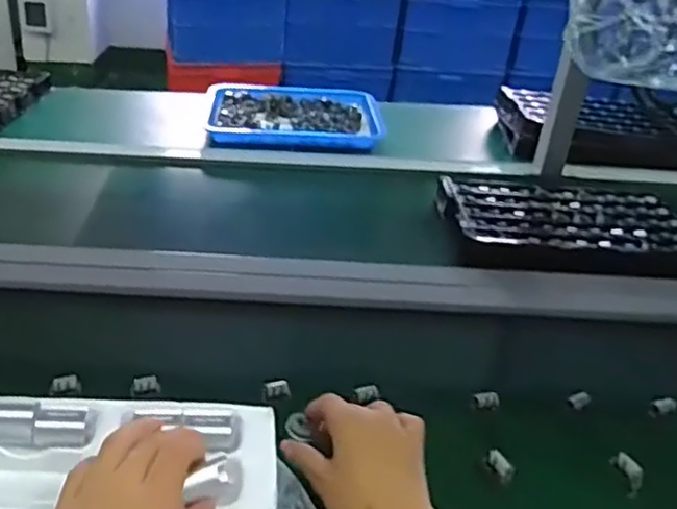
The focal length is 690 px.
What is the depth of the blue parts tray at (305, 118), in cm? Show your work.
Endpoints: (207, 117), (383, 125)
True size ≈ 33.8 cm
Size in the image = √((383 − 207)² + (125 − 117)²) = 176 px
Distance from the camera = focal length × true size ÷ size in the image = 690 × 33.8 ÷ 176 = 132.5 cm
